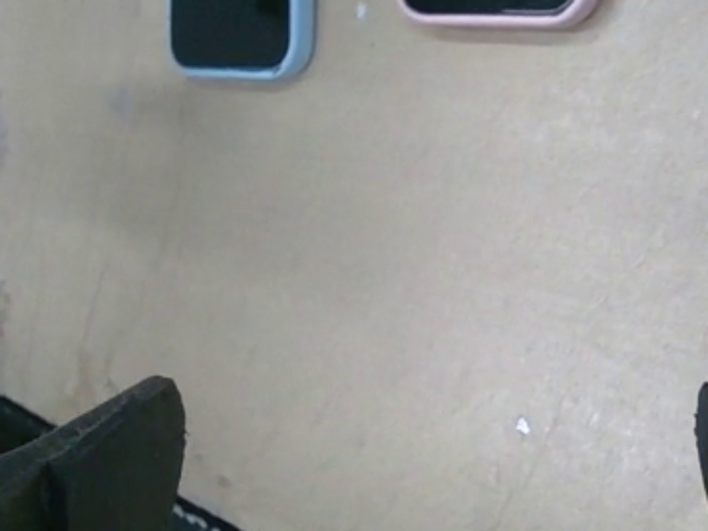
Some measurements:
**Along the viewing direction, how far away is the point at (195,92)? Roughly is fine. Say it as you would aloud.**
Fifteen inches

**Quick check: how far is the point at (239,331) from the point at (46,126)? Roughly is fine. Say it as you would aloud.**
Seven inches

**Of the point at (595,265) and the point at (239,331), which is a longer way from the camera?**
The point at (239,331)

**How much distance separates the camera from the point at (46,126)? Roughly is fine. Say it as you would aloud.**
Eighteen inches

**Measure how far the point at (197,366) and the point at (607,396) are from each other. Roughly is fine. Say it as you would aloud.**
Eight inches

